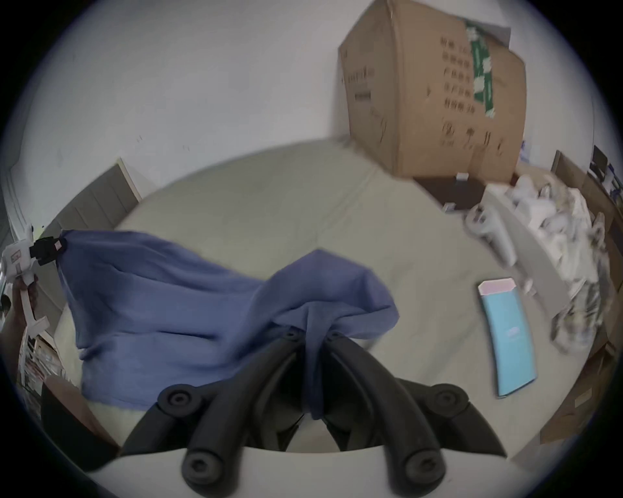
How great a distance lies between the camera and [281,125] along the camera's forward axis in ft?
2.68

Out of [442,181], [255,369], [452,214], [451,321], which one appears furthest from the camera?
[442,181]

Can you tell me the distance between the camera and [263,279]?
0.25 metres

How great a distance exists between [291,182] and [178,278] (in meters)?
0.36

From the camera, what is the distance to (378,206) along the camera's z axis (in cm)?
34.4

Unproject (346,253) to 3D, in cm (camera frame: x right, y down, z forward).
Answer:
(5.2, 0.6, 26.9)

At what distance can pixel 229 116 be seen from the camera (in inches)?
29.38

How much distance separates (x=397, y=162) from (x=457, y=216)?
0.21 m

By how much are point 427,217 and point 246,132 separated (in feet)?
3.15

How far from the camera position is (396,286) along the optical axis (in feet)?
0.71

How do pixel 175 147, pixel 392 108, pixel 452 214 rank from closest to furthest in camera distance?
pixel 452 214 → pixel 392 108 → pixel 175 147

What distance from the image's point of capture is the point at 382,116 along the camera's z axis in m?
0.40

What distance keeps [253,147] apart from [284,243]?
2.767ft

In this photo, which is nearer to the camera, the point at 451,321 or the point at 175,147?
the point at 451,321

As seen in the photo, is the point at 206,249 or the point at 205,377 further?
the point at 206,249

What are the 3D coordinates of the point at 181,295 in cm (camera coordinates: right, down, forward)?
(-17.3, 6.1, 20.1)

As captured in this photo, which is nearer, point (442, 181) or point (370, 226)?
point (370, 226)

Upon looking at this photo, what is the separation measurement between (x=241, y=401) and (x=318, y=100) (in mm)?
1055

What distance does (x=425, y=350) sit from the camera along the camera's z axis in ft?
0.51

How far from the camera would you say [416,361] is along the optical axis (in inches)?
5.89

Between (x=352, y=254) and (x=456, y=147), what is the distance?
1.433 ft

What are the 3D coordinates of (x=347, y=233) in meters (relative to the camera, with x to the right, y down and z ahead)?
(0.060, -0.025, 0.299)

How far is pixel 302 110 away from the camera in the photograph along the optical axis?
0.77 meters
